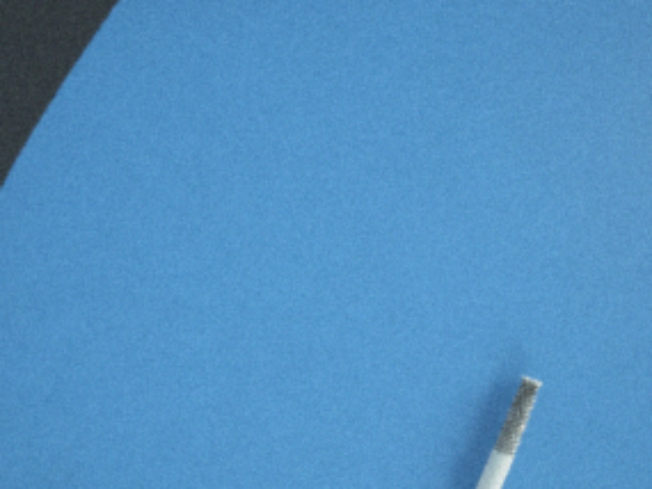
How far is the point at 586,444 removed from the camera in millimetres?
227

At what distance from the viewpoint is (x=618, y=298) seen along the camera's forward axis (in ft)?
0.76

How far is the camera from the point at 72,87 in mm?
237

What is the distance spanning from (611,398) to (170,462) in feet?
0.65

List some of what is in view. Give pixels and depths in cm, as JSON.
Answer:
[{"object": "bolt", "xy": [502, 455], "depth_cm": 21.5}]

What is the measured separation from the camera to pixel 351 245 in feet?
0.76

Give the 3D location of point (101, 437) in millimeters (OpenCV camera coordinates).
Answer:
(-98, 84, 227)

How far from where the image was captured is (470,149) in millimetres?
235

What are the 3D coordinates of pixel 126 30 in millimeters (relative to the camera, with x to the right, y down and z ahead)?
(-87, -100, 239)

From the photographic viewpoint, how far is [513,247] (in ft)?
0.76

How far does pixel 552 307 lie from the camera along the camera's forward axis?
23.1 centimetres

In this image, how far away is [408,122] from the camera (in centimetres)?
23.6
